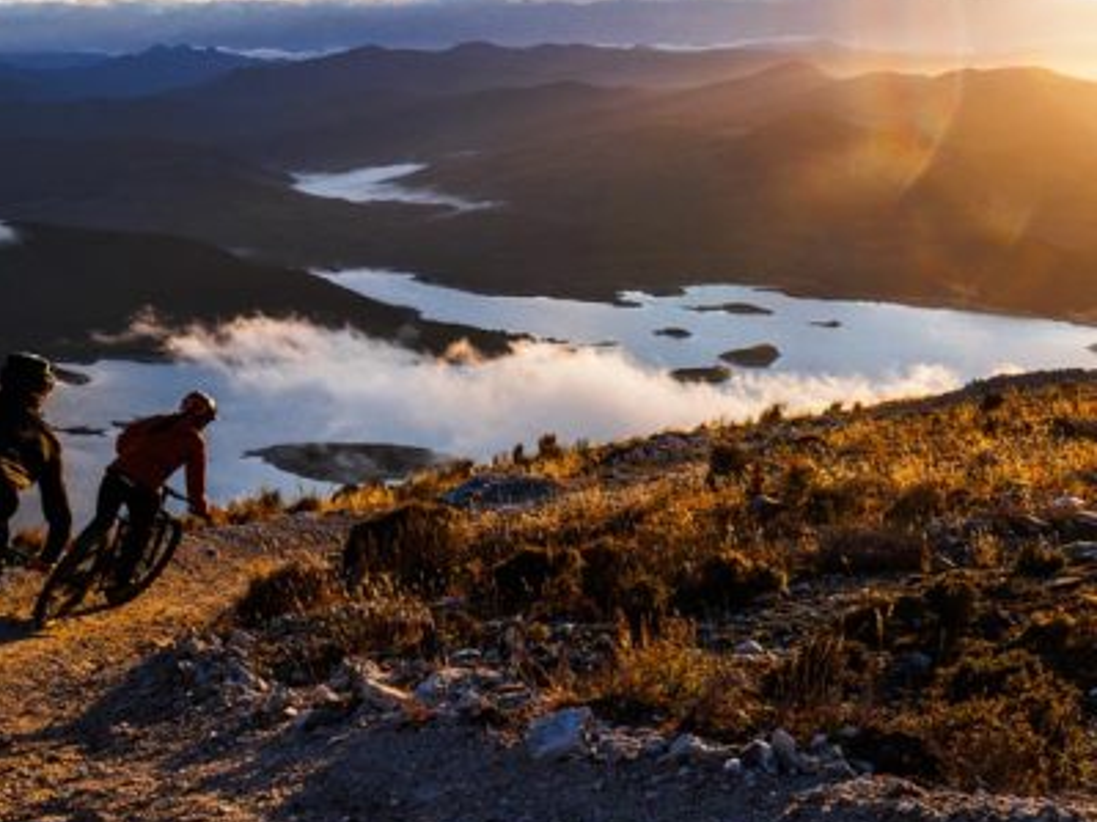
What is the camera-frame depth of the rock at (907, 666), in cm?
876.6
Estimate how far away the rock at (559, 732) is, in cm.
785.5
